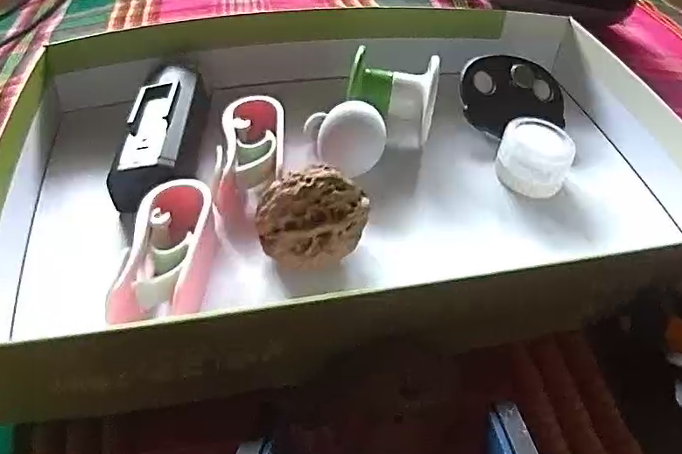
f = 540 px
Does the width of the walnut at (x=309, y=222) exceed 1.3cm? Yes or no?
yes

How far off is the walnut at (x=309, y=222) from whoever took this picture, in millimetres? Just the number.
139

